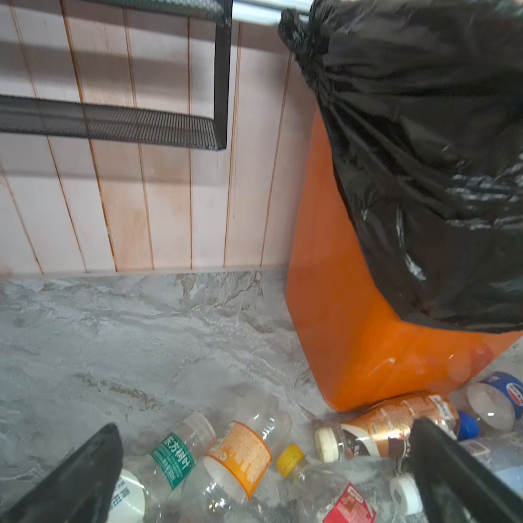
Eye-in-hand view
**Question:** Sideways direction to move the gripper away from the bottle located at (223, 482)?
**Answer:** right

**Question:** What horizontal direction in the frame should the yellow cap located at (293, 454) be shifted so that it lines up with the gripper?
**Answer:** left

